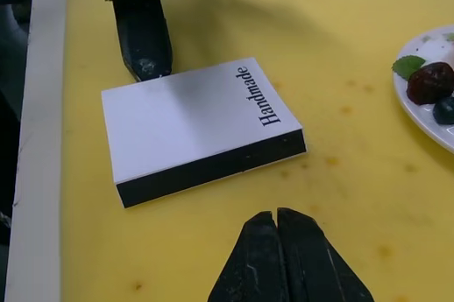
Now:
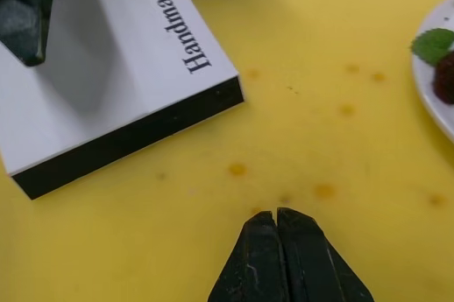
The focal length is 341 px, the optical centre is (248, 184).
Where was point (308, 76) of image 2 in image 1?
[318, 86]
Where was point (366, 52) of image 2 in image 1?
[360, 72]
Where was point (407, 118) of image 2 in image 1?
[389, 116]
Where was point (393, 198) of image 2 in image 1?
[380, 166]
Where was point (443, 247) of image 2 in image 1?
[414, 197]
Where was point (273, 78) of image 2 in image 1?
[293, 87]
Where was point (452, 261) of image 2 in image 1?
[420, 206]
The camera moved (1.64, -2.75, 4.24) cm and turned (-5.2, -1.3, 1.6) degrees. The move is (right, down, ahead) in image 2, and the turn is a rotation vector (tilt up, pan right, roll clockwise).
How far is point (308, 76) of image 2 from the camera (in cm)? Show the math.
Same point in image 1: (318, 86)
Lens distortion: small
With the camera's turn undone = (318, 86) rotated by (5.2, 1.3, -1.6) degrees = (325, 49)
Shift in y = 49 - 76 = -27 px
Pixels from centre = 49 - 184 = -135 px
Depth = (focal length · move down - pixels from centre · move ahead) / shift = (341 · (-2.75) - (-135) · 4.24) / (-27) = (-937.75 - (-572.4)) / (-27) = -365.35 / (-27) = 13.5 cm
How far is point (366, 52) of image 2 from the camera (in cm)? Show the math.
Same point in image 1: (360, 72)
Lens distortion: small
With the camera's turn undone = (360, 72) rotated by (5.2, 1.3, -1.6) degrees = (369, 32)
Shift in y = 32 - 52 = -20 px
Pixels from centre = 32 - 184 = -152 px
Depth = (focal length · move down - pixels from centre · move ahead) / shift = (341 · (-2.75) - (-152) · 4.24) / (-20) = (-937.75 - (-644.48)) / (-20) = -293.27 / (-20) = 14.7 cm
